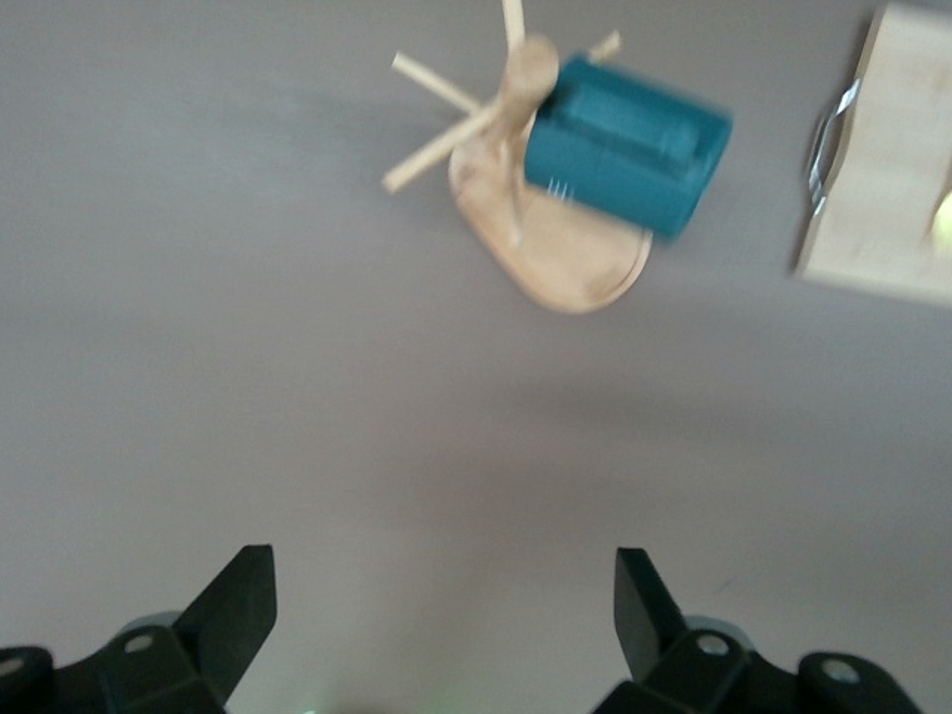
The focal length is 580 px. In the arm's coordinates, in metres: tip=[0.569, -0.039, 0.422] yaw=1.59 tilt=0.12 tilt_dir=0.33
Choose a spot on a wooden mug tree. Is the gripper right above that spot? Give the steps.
Wooden mug tree: pixel (573, 259)
Going straight down, the gripper lands at: (454, 342)
Error right in the picture ≈ 0.118 m
Error up in the picture ≈ 0.080 m
Picture right, in the arm's axes = (cos(yaw), sin(yaw)) = (cos(1.59), sin(1.59)) = (-0.019, 1.000)
Picture up, in the arm's axes = (-sin(yaw), cos(yaw)) = (-1.000, -0.019)
Move = error right × picture right + error up × picture up = 0.118 × (-0.019, 1.000) + 0.080 × (-1.000, -0.019) = (-0.082, 0.116) m
Target = tip + move = (0.569, -0.039) + (-0.082, 0.116) = (0.487, 0.077) m
Length of the move = √((-0.082)² + 0.116²) = 0.142 m
Lined up (within 0.02 m)? 0.142 ≥ 0.02, so no
